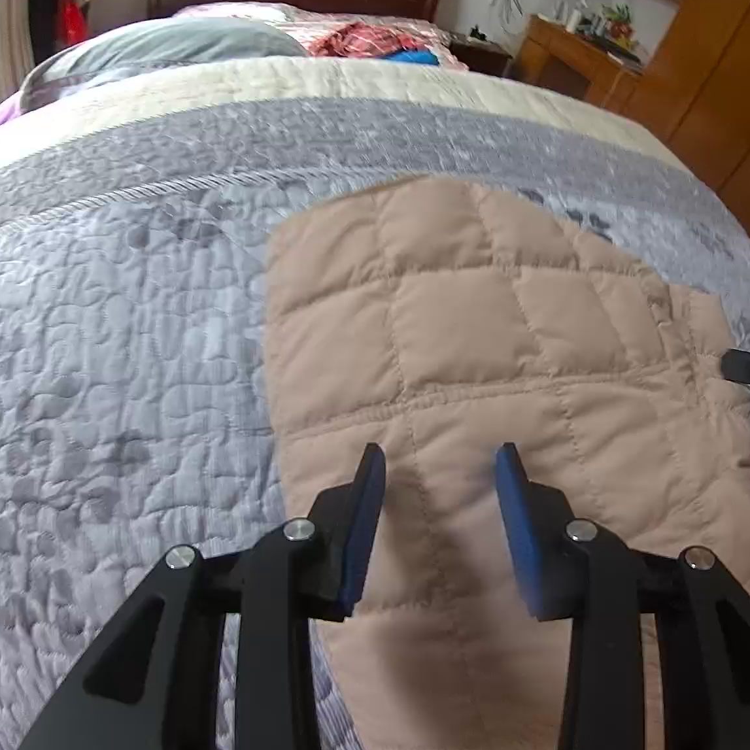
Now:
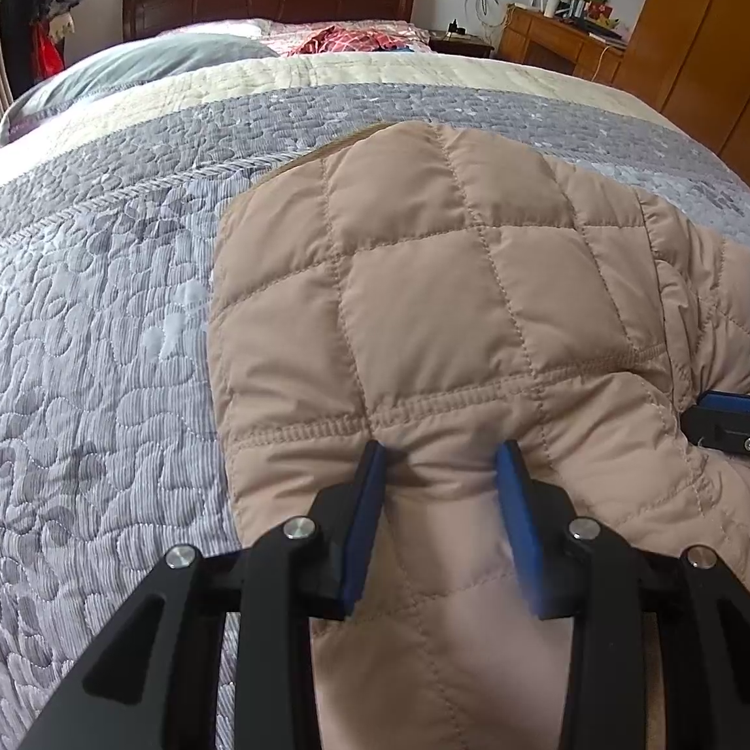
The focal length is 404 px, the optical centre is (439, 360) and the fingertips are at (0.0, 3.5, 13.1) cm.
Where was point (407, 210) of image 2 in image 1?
[449, 246]
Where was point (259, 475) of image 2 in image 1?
[311, 464]
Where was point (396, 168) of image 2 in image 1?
[438, 212]
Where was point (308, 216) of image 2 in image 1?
[364, 241]
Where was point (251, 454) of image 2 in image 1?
[304, 444]
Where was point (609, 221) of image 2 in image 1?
[608, 269]
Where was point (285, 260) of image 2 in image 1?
[344, 276]
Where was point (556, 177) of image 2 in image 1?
[565, 233]
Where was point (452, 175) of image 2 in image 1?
[483, 223]
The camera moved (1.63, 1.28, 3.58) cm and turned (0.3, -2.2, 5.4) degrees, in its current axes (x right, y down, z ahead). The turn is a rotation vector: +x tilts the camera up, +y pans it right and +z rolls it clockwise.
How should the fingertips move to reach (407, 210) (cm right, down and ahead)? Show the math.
Same point in image 1: (449, 246)
Lens distortion: too large to triangulate
Estimated depth ≈ 14.1 cm
Right of the camera ≈ -1.2 cm
Down from the camera ≈ -5.5 cm
From the fingertips = (right, down, depth) − fingertips = (-1.2, -5.5, 14.1) − (0.0, 3.5, 13.1) = (-1.2, -9.0, 1.0) cm
Would the fingertips close on that exact spot? no
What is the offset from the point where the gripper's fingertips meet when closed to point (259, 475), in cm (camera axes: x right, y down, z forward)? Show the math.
Same point in image 1: (311, 464)
Lens distortion: too large to triangulate
Estimated depth ≈ 11.5 cm
Right of the camera ≈ -5.7 cm
Down from the camera ≈ 3.7 cm
From the fingertips = (right, down, depth) − fingertips = (-5.7, 3.7, 11.5) − (0.0, 3.5, 13.1) = (-5.7, 0.2, -1.6) cm
Would the fingertips close on that exact spot? no
